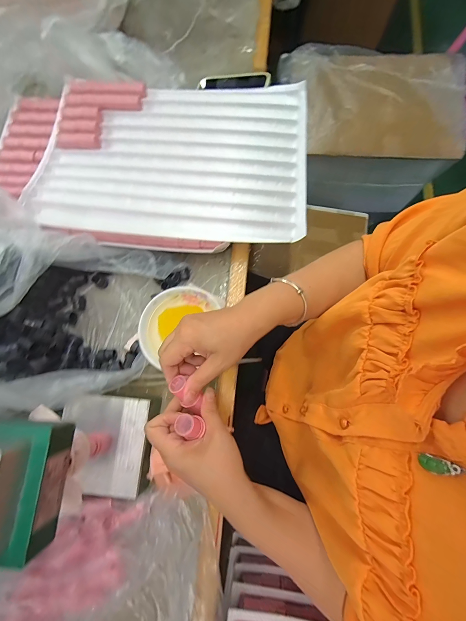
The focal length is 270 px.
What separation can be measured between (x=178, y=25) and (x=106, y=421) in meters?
0.857

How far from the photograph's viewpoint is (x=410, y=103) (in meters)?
0.796

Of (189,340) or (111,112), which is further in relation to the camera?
(111,112)

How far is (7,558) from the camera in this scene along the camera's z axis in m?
0.191

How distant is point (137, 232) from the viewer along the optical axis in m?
0.420

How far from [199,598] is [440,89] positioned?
1309 millimetres

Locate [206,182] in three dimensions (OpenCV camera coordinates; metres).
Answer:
(-0.044, -0.212, 0.455)

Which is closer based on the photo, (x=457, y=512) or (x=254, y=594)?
(x=457, y=512)

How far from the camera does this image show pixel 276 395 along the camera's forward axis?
43.9 cm

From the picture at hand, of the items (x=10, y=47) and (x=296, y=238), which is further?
(x=10, y=47)

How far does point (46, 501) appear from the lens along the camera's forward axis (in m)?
0.211

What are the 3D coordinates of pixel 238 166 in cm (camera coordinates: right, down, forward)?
(0.8, -24.4, 46.4)

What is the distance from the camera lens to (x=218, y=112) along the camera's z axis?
49.5 centimetres

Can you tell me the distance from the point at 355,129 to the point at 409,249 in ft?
2.413

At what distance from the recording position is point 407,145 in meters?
0.781

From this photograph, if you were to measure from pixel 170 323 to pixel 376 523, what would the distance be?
33.6cm

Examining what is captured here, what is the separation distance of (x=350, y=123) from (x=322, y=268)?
69.8 cm

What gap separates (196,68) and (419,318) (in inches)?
27.50

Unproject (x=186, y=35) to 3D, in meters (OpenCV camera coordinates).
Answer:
(-0.103, -0.610, 0.609)

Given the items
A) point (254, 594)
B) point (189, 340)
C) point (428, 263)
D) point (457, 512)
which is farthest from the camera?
point (254, 594)

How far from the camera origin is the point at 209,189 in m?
0.451

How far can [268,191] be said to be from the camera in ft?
1.485

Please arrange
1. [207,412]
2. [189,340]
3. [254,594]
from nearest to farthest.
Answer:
[189,340] < [207,412] < [254,594]
